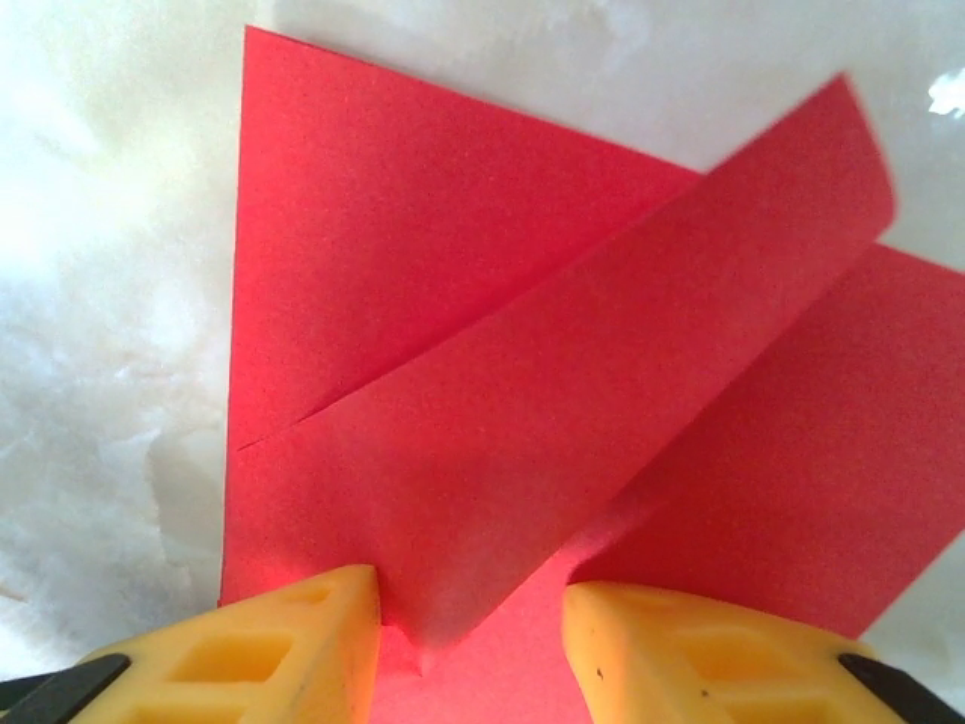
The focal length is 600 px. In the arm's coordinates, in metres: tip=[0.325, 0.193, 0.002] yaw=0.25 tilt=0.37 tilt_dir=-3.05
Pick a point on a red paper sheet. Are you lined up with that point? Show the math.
Red paper sheet: pixel (450, 385)
Spot straight below the gripper: (487, 592)
Gap right in the image: about -0.003 m
Gap up in the image: about 0.038 m
Image right, in the arm's axes = (cos(yaw), sin(yaw)) = (cos(0.25), sin(0.25)) = (0.969, 0.247)
Image up, in the arm's axes = (-sin(yaw), cos(yaw)) = (-0.247, 0.969)
Move = gap right * image right + gap up * image up = -0.003 * (0.969, 0.247) + 0.038 * (-0.247, 0.969) = (-0.012, 0.036) m
Target = tip + move = (0.325, 0.193) + (-0.012, 0.036) = (0.313, 0.229) m
Length of the move = sqrt((-0.012)^2 + 0.036^2) = 0.038 m
Lined up (within 0.02 m)? 0.038 >= 0.02, so no
